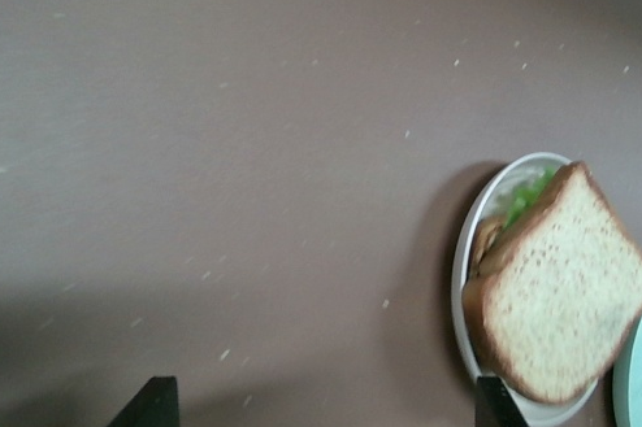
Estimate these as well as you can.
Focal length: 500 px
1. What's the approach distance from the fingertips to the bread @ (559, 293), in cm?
16.9
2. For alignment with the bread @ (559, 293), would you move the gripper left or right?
right
